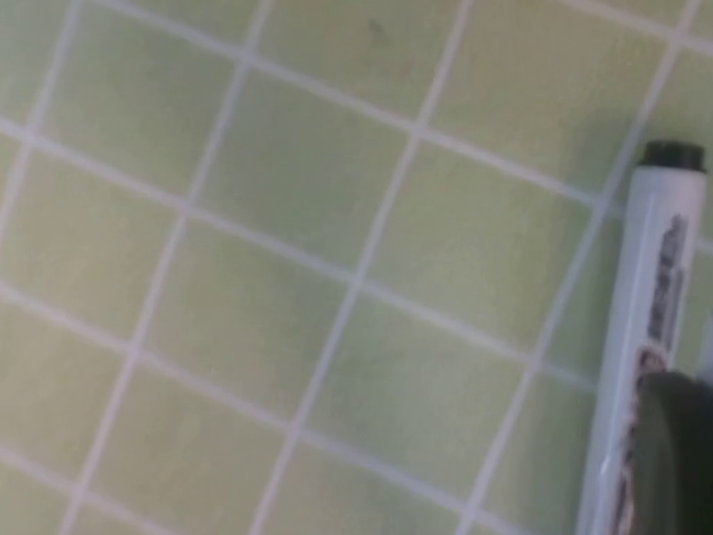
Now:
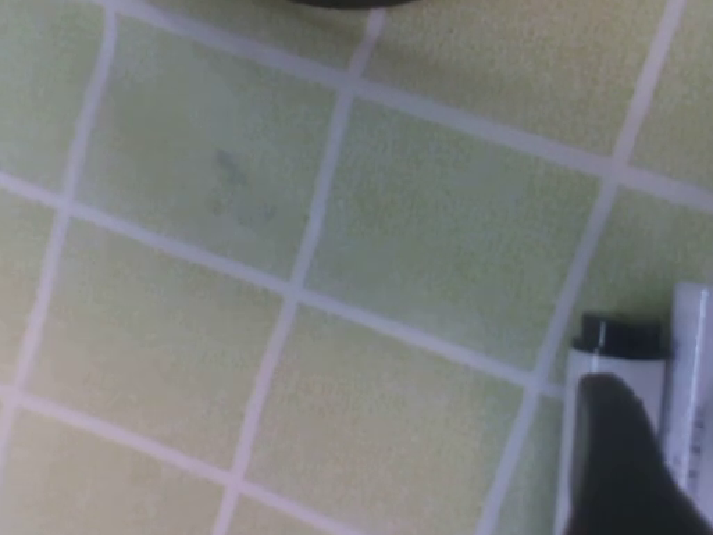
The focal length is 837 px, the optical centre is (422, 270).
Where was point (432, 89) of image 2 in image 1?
out of view
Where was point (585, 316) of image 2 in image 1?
[648, 142]
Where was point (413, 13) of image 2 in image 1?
out of view
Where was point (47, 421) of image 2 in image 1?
[218, 225]
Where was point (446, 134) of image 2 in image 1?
[549, 8]
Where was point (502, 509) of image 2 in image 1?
[570, 298]
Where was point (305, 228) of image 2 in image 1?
[433, 78]
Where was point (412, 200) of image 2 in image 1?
[518, 59]
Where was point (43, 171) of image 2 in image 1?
[230, 28]
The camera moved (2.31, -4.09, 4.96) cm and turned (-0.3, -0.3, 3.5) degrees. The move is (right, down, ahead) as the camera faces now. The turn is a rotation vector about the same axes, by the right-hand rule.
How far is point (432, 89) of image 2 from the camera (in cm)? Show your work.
In image 1: out of view, so can't triangulate
Depth by eye ≈ 15.1 cm
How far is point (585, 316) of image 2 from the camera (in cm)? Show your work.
In image 1: (648, 142)
Lens distortion: small
Without the rotation = (648, 142) rotated by (0.3, 0.3, -3.5) degrees = (645, 124)
Disparity in y = 124 - 316 = -192 px
Pixels from centre = 124 - 270 = -146 px
Depth = (focal length · move down - pixels from centre · move ahead) / disparity = (837 · (-4.09) - (-146) · 4.96) / (-192) = (-3423.33 - (-724.16)) / (-192) = -2699.17 / (-192) = 14.1 cm
